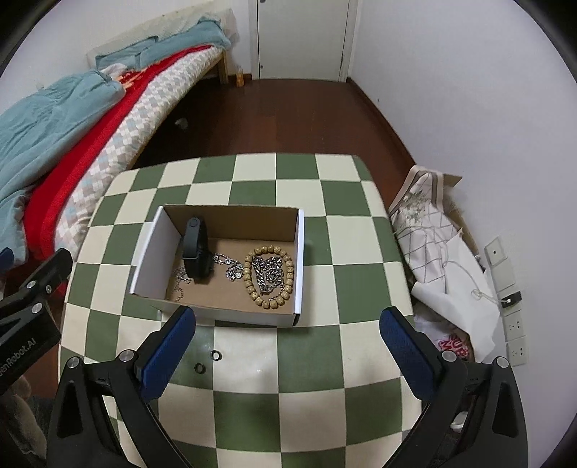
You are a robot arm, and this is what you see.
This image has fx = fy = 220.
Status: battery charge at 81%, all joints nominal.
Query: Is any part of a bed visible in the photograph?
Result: Yes, part of a bed is visible.
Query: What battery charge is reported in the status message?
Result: The reported battery charge is 81%.
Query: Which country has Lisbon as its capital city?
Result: Portugal
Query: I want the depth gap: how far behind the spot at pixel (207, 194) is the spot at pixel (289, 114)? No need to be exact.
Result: 971 mm
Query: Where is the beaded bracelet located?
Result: In the open box
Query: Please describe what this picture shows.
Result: An open box holding a beaded bracelet, a silvery tangled item and a black object sits on a green and white checkered table, with black and blue gripper parts at the sides and a bed in the background.
